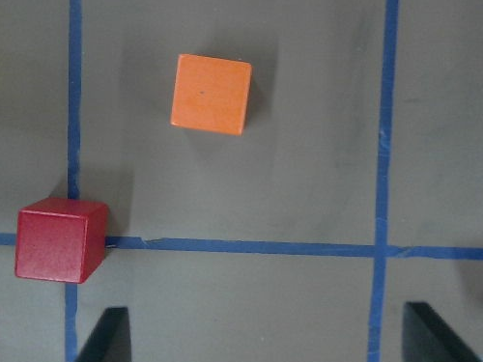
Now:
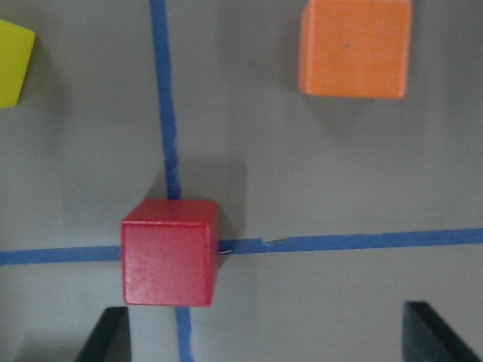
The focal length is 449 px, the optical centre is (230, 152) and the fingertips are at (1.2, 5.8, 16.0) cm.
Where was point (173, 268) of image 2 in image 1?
[57, 251]
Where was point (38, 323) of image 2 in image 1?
out of view
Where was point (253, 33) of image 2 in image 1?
[147, 74]
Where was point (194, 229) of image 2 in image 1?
[76, 221]
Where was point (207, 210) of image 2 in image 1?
[93, 209]
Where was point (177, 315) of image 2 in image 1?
[66, 296]
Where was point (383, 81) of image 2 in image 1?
[227, 121]
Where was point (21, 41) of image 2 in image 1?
out of view
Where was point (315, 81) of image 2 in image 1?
[177, 116]
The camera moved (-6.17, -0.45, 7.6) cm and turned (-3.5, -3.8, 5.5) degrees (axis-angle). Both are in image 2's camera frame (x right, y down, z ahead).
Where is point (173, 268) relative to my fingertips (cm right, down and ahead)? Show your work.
Match in image 1: (57, 251)
Lens distortion: small
Without the rotation = (57, 251) rotated by (3.5, 3.8, -5.5) degrees = (101, 235)
Disparity in x = 101 - 173 = -72 px
Pixels from centre = 101 - 230 = -129 px
Depth = (focal length * move right - pixels from centre * move ahead) / disparity = (449 * (-6.17) - (-129) * 7.6) / (-72) = (-2770.33 - (-980.4)) / (-72) = -1789.93 / (-72) = 24.9 cm
Right of the camera = (x - centre x) * depth / focal length = (173 - 230) * 24.9 / 449 = -3.2 cm
Down from the camera = (y - centre y) * depth / focal length = (268 - 152) * 24.9 / 449 = 6.4 cm
From the fingertips = (right, down, depth) - fingertips = (-3.2, 6.4, 24.9) - (1.2, 5.8, 16.0) = (-4.4, 0.6, 8.9) cm
Between the fingers? no
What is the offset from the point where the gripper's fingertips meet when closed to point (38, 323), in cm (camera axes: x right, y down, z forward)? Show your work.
Match in image 1: out of view, so can't triangulate
Estimated depth ≈ 30.8 cm
Right of the camera = (x - centre x) * depth / focal length = (38 - 230) * 30.8 / 449 = -13.2 cm
Down from the camera = (y - centre y) * depth / focal length = (323 - 152) * 30.8 / 449 = 11.7 cm
From the fingertips = (right, down, depth) - fingertips = (-13.2, 11.7, 30.8) - (1.2, 5.8, 16.0) = (-14.4, 5.9, 14.8) cm
Between the fingers? no
